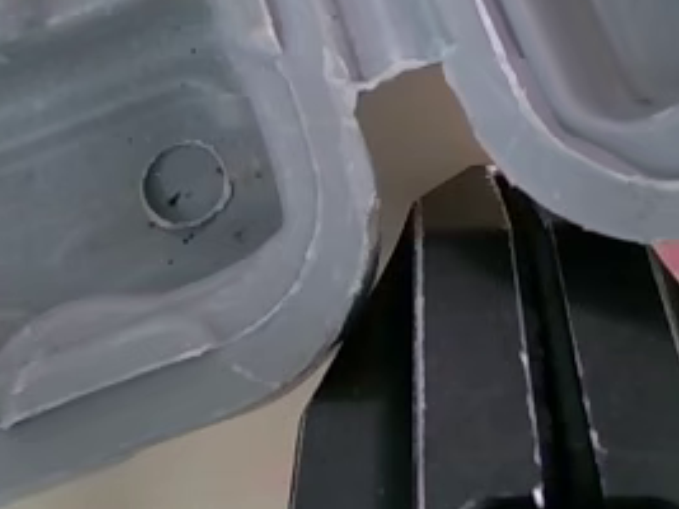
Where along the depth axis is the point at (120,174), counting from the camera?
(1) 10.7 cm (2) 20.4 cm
(1)
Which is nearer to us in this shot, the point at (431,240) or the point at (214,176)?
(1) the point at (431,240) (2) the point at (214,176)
(1)
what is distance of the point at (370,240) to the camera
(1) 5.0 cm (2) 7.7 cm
(2)
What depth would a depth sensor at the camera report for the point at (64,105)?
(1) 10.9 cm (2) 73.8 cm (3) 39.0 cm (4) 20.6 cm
(1)
